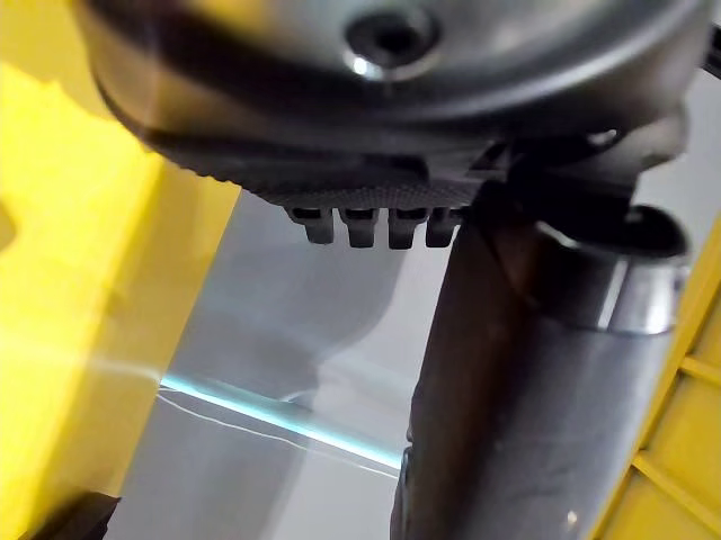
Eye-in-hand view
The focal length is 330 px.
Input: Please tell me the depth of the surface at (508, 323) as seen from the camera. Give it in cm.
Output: around 4.7 cm
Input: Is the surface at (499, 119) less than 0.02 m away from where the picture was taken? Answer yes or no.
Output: no
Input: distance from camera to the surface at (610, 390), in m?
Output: around 0.045 m
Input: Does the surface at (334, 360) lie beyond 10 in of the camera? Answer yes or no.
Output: yes
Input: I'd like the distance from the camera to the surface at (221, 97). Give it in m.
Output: around 0.044 m
